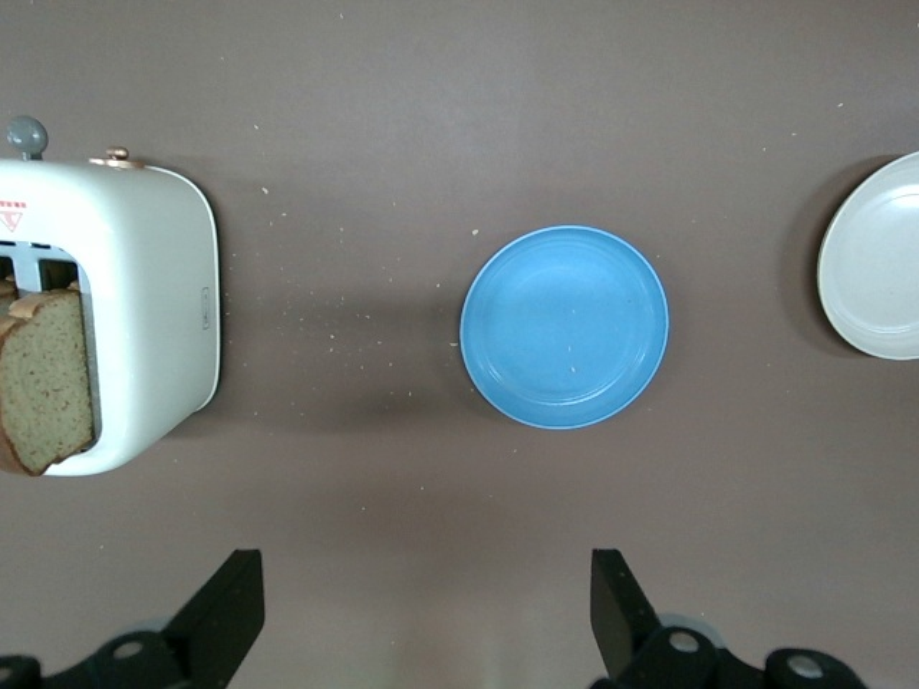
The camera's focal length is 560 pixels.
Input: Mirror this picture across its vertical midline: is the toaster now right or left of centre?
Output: right
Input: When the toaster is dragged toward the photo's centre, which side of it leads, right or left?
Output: right
